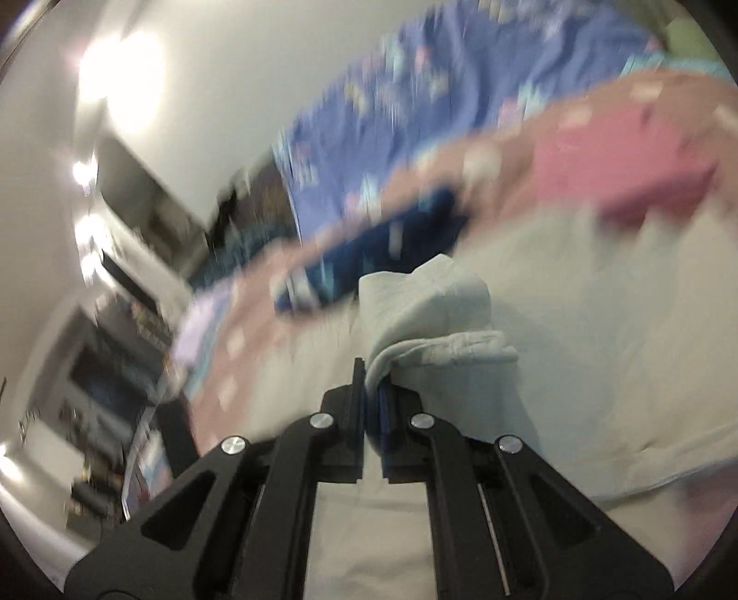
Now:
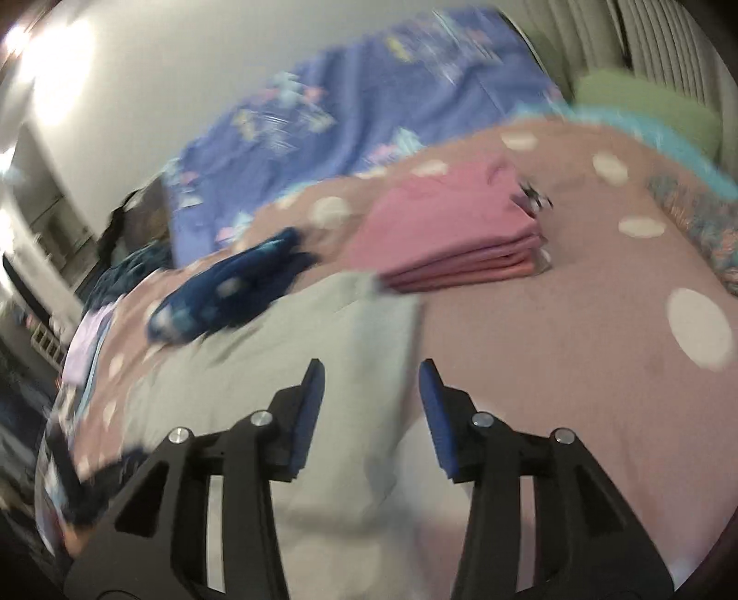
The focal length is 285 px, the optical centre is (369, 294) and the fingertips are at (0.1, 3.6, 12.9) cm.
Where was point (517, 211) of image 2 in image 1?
[692, 152]
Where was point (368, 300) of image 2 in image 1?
[594, 237]
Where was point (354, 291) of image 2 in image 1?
[574, 229]
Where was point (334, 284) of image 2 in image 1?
[540, 223]
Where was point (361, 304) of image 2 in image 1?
[589, 242]
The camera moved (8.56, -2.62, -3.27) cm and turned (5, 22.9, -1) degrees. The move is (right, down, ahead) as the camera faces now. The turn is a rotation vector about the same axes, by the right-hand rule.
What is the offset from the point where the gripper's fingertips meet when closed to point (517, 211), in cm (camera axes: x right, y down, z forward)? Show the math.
Same point in image 1: (692, 152)
Lens distortion: too large to triangulate
Estimated depth: about 23.3 cm
Right of the camera: about 14.0 cm
Down from the camera: about -7.7 cm
Offset = (right, down, depth) - fingertips = (14.0, -7.7, 23.3) - (0.1, 3.6, 12.9) = (13.9, -11.3, 10.4) cm
Between the fingers? no
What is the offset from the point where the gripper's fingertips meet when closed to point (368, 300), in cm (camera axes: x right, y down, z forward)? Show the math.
Same point in image 1: (594, 237)
Lens distortion: too large to triangulate
Estimated depth: about 23.3 cm
Right of the camera = (x - centre x) * depth / focal length = (368 - 369) * 23.3 / 285 = -0.1 cm
Down from the camera = (y - centre y) * depth / focal length = (300 - 294) * 23.3 / 285 = 0.5 cm
Offset = (right, down, depth) - fingertips = (-0.1, 0.5, 23.3) - (0.1, 3.6, 12.9) = (-0.2, -3.1, 10.4) cm
Between the fingers? no
